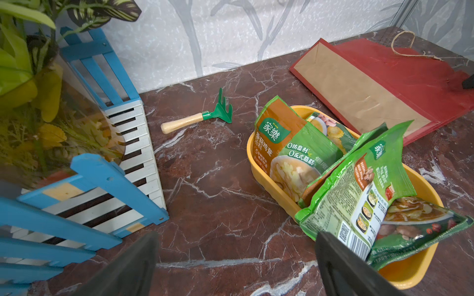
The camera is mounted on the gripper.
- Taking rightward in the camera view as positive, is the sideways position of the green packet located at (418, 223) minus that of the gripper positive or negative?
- positive
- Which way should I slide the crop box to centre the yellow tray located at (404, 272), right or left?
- right
